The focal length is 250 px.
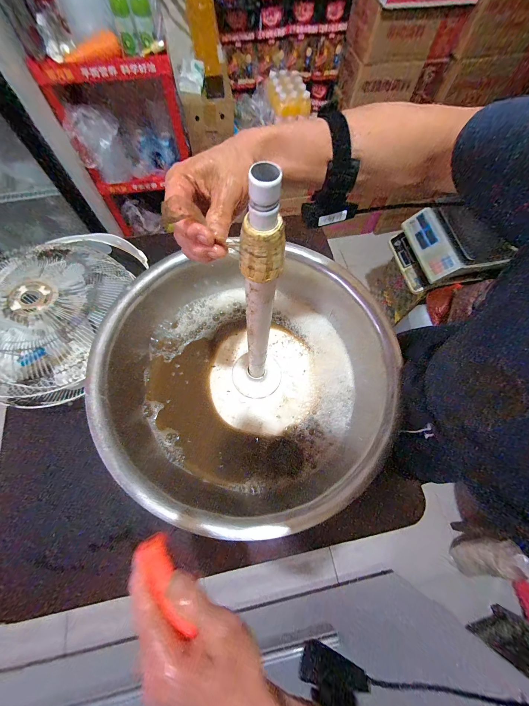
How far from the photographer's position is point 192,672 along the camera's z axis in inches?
6.77

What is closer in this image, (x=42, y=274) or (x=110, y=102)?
(x=42, y=274)

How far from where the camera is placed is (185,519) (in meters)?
0.398

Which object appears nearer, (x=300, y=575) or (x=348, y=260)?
(x=300, y=575)

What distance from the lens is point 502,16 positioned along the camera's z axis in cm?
100.4

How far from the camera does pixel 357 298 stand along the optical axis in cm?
59.4

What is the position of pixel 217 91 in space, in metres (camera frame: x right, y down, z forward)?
(-0.198, -1.066, 1.109)

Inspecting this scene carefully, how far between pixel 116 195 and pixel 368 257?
1.476m

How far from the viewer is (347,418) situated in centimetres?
59.2

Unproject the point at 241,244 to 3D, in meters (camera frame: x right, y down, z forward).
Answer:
(-0.021, -0.097, 0.239)

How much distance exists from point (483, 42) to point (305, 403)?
1.554 meters

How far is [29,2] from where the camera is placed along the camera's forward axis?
2.882 ft

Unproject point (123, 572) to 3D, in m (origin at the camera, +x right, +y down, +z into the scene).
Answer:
(-0.317, 0.497, 0.528)

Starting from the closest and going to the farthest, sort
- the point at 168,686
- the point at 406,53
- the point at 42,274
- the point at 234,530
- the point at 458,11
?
the point at 168,686
the point at 234,530
the point at 42,274
the point at 458,11
the point at 406,53

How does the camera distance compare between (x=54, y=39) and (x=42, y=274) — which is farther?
(x=54, y=39)

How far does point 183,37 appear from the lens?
1.064m

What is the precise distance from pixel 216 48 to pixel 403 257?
1174 millimetres

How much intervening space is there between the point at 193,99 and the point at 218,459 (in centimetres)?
138.5

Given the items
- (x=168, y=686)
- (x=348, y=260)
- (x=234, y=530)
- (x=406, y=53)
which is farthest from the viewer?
(x=348, y=260)

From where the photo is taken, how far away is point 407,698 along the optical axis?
25.7 cm

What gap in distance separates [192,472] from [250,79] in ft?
5.376

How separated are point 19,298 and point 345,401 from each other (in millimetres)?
796

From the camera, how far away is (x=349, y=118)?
0.940 ft
